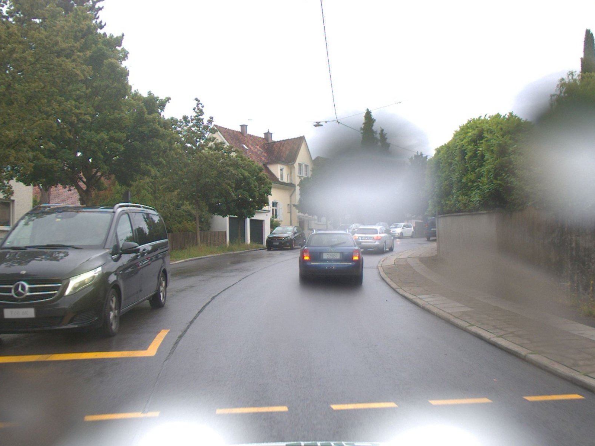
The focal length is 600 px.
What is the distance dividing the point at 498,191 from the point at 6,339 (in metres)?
10.7

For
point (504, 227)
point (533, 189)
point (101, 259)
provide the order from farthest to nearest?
point (504, 227) > point (533, 189) > point (101, 259)

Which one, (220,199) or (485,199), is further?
(220,199)

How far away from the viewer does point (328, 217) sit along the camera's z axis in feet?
171

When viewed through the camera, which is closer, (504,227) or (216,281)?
(504,227)

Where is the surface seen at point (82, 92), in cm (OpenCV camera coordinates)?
(-693, -401, 1937)

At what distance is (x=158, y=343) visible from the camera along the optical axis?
26.3ft

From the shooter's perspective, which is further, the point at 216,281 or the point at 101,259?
the point at 216,281

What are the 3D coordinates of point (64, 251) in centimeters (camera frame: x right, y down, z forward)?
(-330, 38, 852)

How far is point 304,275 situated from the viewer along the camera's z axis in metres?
15.7

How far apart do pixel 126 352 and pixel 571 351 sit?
211 inches

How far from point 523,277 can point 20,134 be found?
12657 millimetres

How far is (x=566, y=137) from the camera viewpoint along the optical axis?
10369mm

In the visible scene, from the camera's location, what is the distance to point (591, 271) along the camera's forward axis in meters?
10.3

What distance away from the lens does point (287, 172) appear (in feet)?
190

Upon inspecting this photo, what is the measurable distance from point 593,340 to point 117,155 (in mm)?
16465

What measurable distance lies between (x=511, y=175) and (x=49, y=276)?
10.1 meters

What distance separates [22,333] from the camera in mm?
7641

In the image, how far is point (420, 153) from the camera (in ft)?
221

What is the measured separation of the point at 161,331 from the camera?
8838 millimetres

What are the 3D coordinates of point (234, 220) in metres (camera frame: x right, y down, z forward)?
(-4.78, -0.22, 45.95)

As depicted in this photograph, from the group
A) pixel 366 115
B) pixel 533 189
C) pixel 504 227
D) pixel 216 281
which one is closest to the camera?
pixel 533 189

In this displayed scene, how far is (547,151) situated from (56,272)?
8.56m
